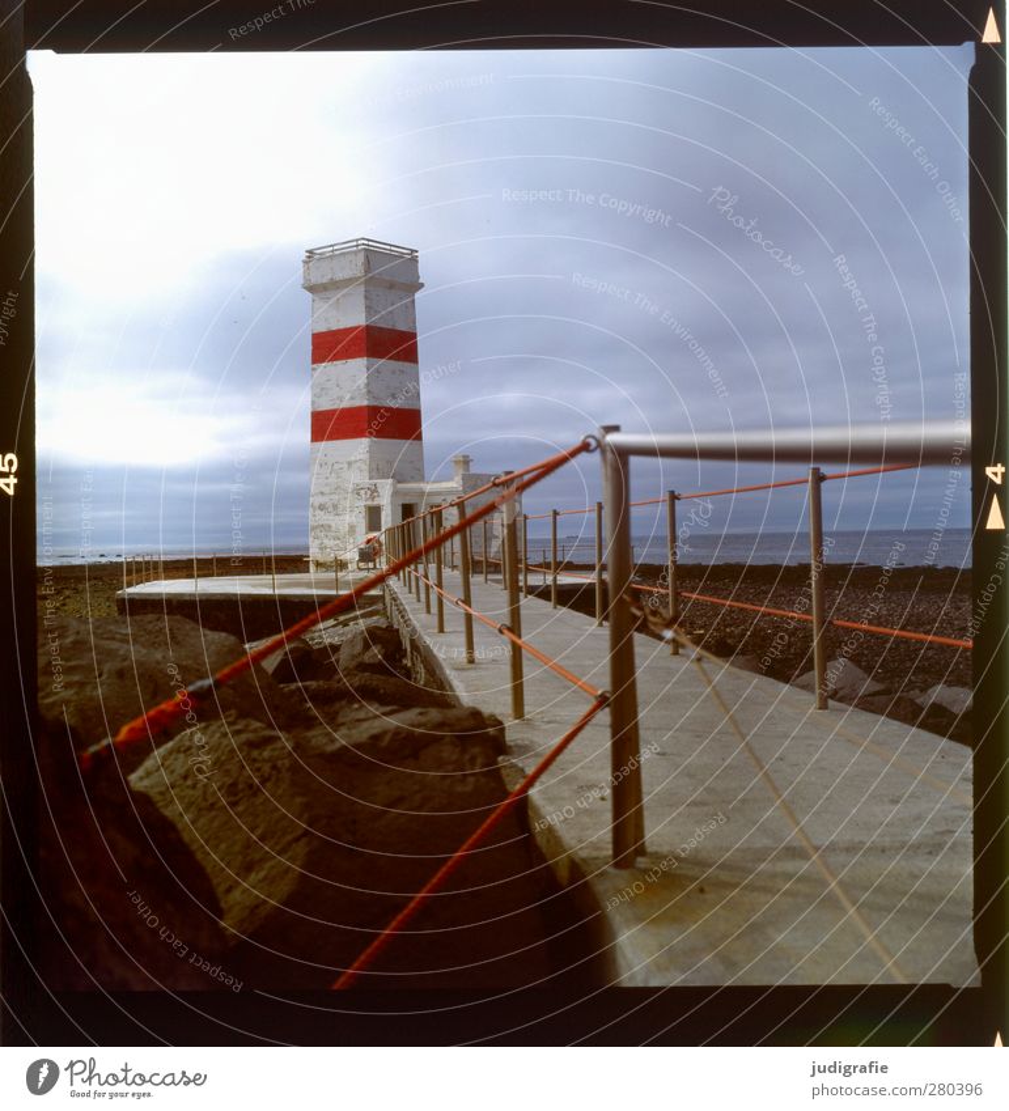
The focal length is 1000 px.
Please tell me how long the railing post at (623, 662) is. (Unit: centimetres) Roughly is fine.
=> I'd put the railing post at (623, 662) at 98 cm.
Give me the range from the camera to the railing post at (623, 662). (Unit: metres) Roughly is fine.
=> Its depth is about 2.22 m.
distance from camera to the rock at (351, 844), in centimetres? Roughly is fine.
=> Roughly 264 cm.
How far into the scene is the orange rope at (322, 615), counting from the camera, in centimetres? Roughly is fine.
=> Estimated at 240 cm.
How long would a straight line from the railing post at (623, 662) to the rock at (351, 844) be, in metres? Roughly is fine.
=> Best guess: 0.95 m.
